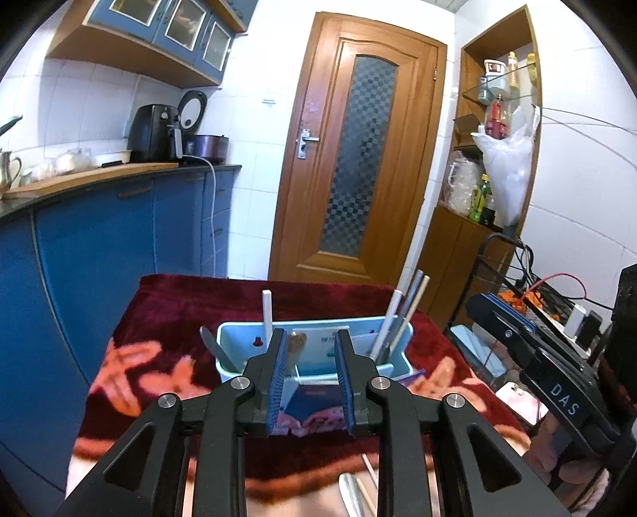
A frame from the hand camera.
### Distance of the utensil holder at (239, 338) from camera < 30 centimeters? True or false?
True.

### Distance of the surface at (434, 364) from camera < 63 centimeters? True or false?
True.

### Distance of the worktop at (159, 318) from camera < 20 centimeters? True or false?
False.

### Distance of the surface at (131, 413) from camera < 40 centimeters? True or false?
True.

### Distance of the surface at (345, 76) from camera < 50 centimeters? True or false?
False.

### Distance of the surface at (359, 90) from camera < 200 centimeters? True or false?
True.

